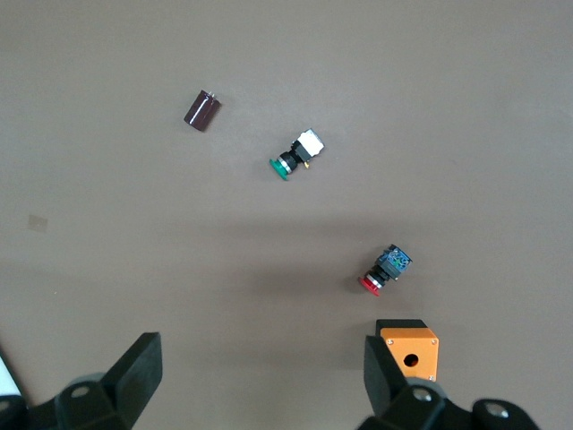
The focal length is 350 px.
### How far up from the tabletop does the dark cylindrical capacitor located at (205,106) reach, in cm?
2.5

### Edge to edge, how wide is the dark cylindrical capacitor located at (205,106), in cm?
3.2

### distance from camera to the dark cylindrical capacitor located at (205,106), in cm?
49.1

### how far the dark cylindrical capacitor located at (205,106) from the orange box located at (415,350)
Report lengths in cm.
46.4

